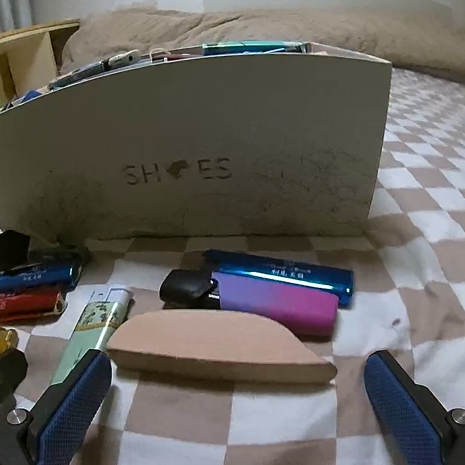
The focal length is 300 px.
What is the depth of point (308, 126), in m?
0.143
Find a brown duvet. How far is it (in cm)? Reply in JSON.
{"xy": [237, 34], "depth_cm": 81.7}
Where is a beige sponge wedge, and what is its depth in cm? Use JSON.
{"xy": [222, 348], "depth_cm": 10.9}
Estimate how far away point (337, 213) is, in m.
0.180
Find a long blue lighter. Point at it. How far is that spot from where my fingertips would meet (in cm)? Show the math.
Where the fingertips would meet: pixel (241, 348), depth ~ 12.9 cm
Long blue lighter: pixel (280, 270), depth ~ 14.8 cm
Ahead = object depth - fingertip depth = 14.8 - 12.9 = 1.9 cm
Right of the fingertips ~ 1.9 cm
Down from the fingertips ~ -3.4 cm
Distance = sqrt(ahead**2 + right**2 + down**2) = sqrt(1.9**2 + 1.9**2 + (-3.4)**2) = 4.3 cm
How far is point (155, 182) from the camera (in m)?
0.171
